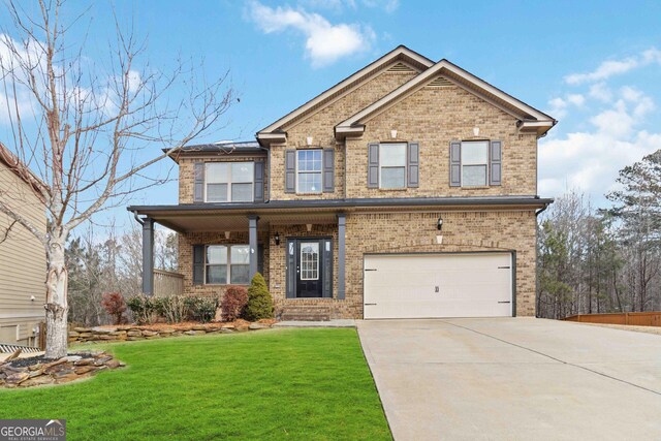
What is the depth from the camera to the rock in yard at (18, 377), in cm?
584.4
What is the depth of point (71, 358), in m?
6.684
